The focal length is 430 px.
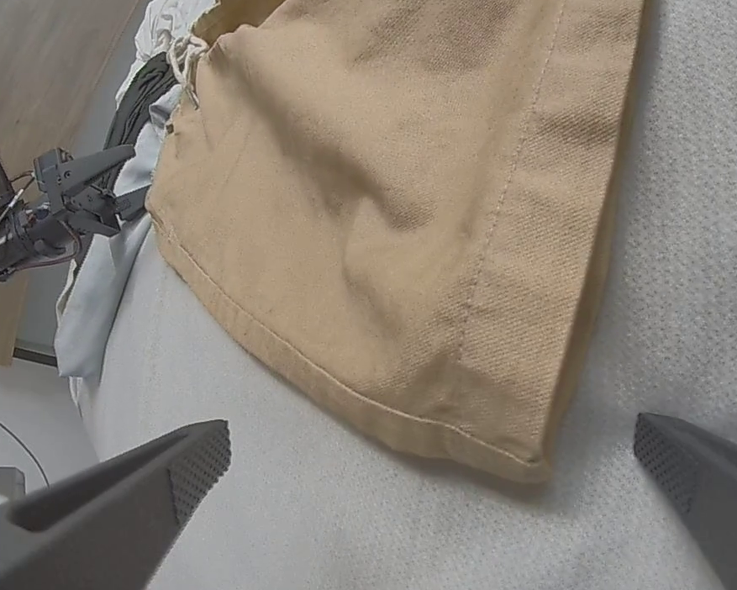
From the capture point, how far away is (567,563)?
7.6 cm

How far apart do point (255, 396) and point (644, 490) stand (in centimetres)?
14.9

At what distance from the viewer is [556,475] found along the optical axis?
81 millimetres

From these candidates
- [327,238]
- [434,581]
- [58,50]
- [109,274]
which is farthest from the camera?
[58,50]

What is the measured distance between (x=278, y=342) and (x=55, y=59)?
1.098 metres

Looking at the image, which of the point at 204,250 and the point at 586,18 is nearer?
the point at 586,18

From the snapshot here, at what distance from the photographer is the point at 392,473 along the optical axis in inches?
4.59

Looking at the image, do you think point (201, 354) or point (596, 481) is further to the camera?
point (201, 354)

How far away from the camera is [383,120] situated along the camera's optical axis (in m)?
0.134

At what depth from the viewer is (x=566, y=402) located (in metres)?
0.081

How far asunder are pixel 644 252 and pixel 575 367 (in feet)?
0.088

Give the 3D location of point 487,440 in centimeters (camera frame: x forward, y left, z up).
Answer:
(8.7, -2.4, -3.0)

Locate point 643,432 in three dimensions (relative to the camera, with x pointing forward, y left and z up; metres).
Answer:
(0.067, -0.047, -0.026)

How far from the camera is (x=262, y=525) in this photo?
0.163 m

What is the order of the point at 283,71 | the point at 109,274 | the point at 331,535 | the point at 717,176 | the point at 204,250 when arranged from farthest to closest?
the point at 109,274 → the point at 204,250 → the point at 283,71 → the point at 331,535 → the point at 717,176

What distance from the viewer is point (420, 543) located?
0.105 meters

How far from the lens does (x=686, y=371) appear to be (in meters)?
0.065

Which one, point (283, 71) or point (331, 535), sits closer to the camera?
point (331, 535)

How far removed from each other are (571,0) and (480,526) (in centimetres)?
13.0

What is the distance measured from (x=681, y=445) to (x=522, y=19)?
113 millimetres

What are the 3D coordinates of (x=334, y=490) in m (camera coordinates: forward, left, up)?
(0.134, 0.012, -0.061)

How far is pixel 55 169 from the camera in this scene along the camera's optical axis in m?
0.353

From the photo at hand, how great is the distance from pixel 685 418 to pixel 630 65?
0.238 feet
